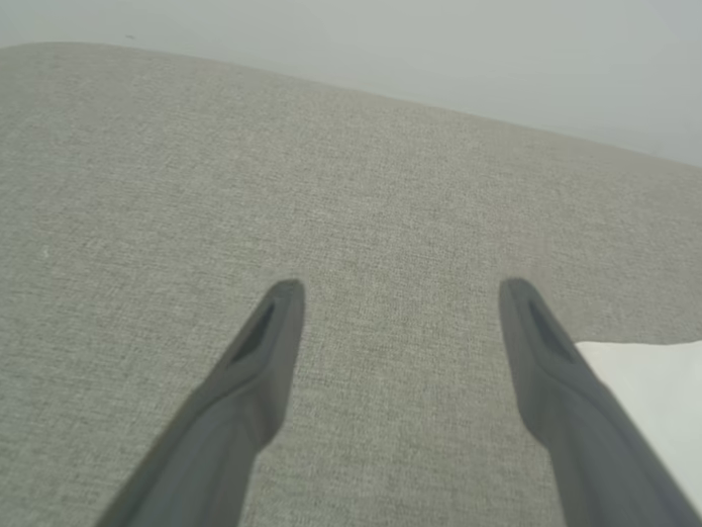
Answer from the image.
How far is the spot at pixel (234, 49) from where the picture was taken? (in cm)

I'd say 57.8 centimetres.

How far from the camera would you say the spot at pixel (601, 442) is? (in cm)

I'd say 6.4 centimetres.

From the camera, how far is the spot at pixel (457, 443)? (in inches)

7.1 inches or so.

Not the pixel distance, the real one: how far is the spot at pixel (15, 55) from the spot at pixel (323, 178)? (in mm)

291 millimetres or so.

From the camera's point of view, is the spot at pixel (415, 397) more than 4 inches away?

Yep.

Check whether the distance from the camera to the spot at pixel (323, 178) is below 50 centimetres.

Yep.

